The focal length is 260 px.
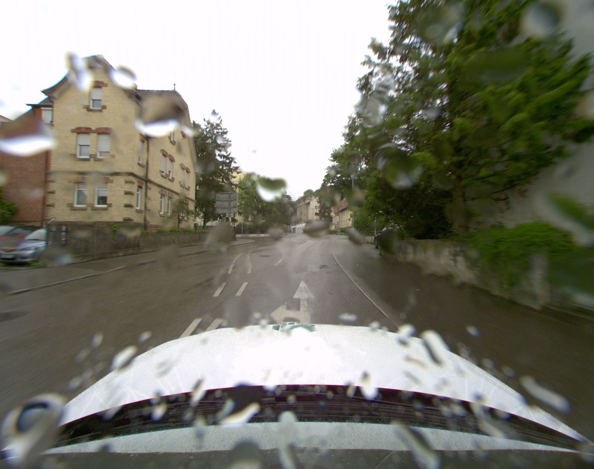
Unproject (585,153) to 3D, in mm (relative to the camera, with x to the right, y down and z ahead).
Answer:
(5766, -1608, 5385)

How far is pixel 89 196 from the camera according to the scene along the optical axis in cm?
1566

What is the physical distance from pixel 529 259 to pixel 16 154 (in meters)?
24.3

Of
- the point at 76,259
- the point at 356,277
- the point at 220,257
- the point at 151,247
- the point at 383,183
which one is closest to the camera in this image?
the point at 356,277

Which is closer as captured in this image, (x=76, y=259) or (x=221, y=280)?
(x=221, y=280)

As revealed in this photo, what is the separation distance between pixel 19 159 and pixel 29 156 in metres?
0.58

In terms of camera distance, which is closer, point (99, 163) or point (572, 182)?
point (572, 182)

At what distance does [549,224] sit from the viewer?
187 inches

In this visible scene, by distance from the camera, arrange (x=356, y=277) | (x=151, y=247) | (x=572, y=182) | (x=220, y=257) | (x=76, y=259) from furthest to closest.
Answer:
(x=151, y=247)
(x=220, y=257)
(x=76, y=259)
(x=356, y=277)
(x=572, y=182)

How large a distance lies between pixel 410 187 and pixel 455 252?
2.57m

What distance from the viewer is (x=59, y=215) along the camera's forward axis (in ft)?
51.1

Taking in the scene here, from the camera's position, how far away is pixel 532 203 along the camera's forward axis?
6556mm

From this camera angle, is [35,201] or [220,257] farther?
[35,201]

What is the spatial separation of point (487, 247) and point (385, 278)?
8.74 ft

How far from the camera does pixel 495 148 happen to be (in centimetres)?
558

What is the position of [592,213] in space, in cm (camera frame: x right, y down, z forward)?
(573, -42, 526)

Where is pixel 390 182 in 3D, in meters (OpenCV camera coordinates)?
(3.45, -1.92, 9.80)

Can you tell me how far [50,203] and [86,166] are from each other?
3058mm

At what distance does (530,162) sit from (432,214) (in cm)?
388

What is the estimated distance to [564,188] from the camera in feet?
19.1

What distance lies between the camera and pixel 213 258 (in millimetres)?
13402

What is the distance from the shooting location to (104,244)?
11896 mm

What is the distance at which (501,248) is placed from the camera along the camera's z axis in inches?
200
